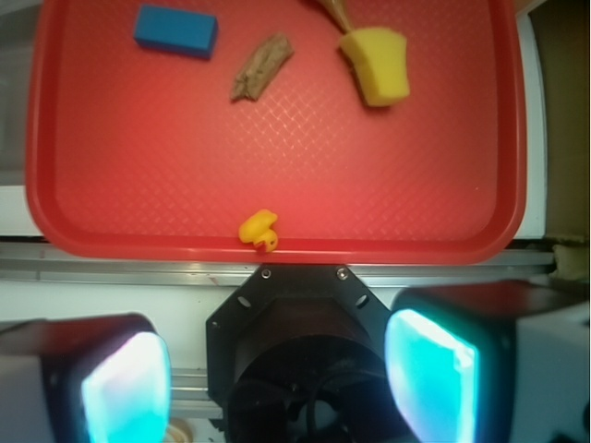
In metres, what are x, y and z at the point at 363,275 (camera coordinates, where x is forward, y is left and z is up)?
(0.253, -0.069, -0.041)

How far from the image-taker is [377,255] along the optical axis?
9.39 inches

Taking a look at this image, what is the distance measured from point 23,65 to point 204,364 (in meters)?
0.295

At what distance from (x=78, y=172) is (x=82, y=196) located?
2.0 centimetres

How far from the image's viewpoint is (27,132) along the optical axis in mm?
219

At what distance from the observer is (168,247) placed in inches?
9.06

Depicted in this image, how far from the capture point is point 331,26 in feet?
0.793

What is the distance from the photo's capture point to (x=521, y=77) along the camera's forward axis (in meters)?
0.243

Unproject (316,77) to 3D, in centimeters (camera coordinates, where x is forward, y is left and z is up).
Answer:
(24.3, -2.9, 12.0)

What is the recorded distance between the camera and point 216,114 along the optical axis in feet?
0.787

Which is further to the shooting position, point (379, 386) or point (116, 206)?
point (116, 206)

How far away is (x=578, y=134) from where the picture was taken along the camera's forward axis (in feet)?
0.780

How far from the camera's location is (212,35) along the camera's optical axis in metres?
0.228

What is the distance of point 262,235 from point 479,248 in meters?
0.180

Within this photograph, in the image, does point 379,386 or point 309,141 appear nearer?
point 379,386

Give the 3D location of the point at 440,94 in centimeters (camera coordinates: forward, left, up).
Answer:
(25.0, -13.5, 11.2)

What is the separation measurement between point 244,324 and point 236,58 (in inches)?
8.20

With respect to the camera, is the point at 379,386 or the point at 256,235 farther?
the point at 256,235

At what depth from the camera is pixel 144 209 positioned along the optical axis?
24.0 cm

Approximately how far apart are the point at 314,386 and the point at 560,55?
35.4cm

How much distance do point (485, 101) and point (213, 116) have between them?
0.766 feet
